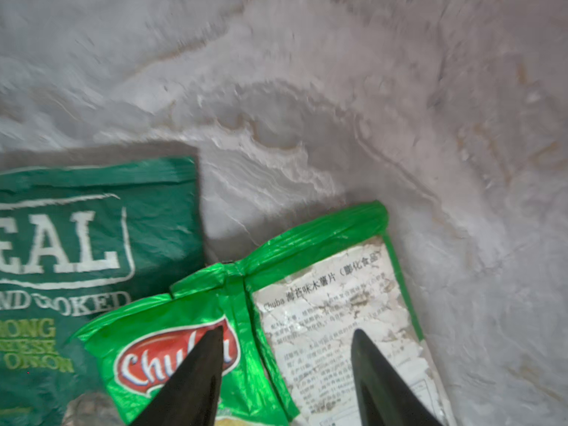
1. is the Chuba bag at pixel (315, 301) left of the jaws
No.
2. How far ahead of your fingertips is the Chuba bag at pixel (315, 301), counting only the way the gripper faces? (in cm) Tell me briefly.
Around 2.5 centimetres forward.
